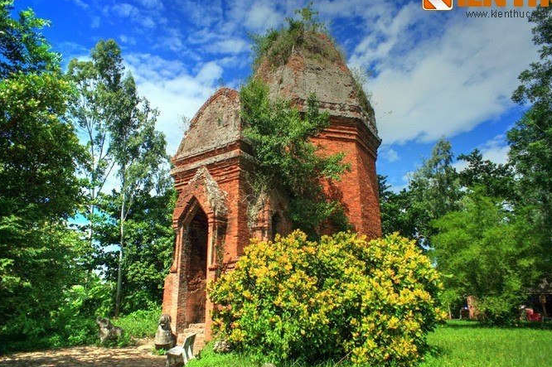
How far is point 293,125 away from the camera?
881 cm

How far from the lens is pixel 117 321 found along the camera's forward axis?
13.9m

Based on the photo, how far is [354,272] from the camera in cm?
599

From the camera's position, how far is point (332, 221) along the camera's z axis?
967 cm

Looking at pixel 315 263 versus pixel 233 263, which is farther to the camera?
pixel 233 263

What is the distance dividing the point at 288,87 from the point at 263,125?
2.81m

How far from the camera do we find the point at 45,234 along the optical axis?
8.12 meters

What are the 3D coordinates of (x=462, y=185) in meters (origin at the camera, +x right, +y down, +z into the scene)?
(14.87, 0.19, 26.96)

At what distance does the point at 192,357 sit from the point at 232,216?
3.04 m

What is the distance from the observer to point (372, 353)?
17.4 ft

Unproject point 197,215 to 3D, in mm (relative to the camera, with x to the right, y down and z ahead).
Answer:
(-2090, 861, 9121)

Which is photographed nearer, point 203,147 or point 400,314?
point 400,314

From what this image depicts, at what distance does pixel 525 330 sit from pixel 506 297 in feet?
5.53

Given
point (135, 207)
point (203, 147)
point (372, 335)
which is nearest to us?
point (372, 335)

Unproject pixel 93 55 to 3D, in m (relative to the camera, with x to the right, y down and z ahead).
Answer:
(-10.65, -7.45, 19.90)

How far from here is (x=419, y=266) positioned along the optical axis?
237 inches

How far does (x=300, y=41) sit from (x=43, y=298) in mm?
10813

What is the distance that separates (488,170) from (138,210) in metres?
27.1

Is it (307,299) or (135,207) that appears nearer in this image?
(307,299)

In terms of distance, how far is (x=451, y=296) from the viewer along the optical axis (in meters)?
13.9

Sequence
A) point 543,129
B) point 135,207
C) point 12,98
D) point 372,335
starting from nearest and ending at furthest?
point 372,335 → point 12,98 → point 543,129 → point 135,207

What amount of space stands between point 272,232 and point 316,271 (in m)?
2.45

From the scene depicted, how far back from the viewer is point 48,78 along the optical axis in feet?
27.3
